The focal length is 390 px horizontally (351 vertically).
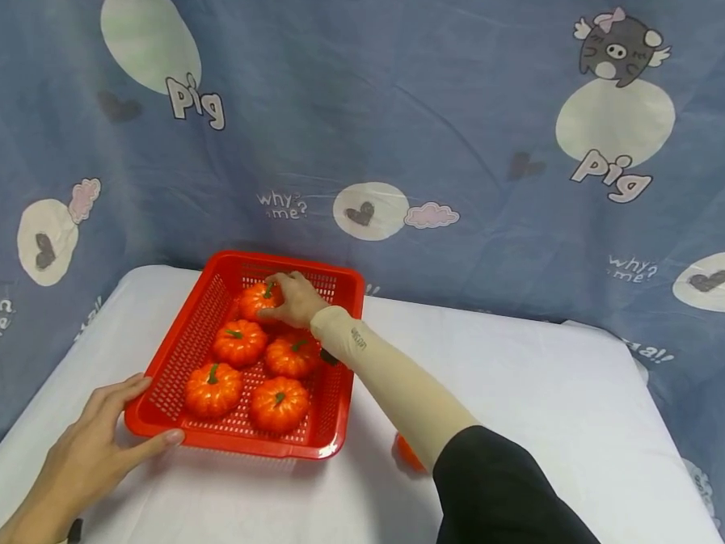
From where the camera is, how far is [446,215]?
66.3 centimetres

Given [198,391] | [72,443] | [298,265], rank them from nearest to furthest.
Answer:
1. [72,443]
2. [198,391]
3. [298,265]

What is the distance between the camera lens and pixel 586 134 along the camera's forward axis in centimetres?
55.1

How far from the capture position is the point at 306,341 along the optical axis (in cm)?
61.2

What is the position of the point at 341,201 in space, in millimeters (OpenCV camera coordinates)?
(-34, -127, 637)

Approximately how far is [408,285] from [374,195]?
10.04 inches

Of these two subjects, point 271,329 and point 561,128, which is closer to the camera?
point 561,128

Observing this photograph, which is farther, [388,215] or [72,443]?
[388,215]

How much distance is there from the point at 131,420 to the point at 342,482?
0.936ft

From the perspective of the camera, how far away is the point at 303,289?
1.921 ft

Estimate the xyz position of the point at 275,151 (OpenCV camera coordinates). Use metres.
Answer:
(-0.130, -0.201, 0.582)

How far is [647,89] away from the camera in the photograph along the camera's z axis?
463mm

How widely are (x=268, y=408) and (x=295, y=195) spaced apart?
361 millimetres

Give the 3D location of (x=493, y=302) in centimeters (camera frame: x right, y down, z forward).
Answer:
(27.6, 7.1, 83.2)

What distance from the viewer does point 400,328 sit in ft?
2.66

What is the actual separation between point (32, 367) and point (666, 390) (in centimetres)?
106.2

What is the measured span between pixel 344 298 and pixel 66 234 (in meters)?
0.43

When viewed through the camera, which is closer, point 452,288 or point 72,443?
point 72,443

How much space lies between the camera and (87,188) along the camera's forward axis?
57.9 cm

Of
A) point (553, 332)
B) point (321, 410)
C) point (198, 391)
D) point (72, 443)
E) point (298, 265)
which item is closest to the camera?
point (72, 443)

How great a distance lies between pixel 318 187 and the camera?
0.62 m

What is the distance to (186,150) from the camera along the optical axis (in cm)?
61.4

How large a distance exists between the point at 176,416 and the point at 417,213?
501 mm
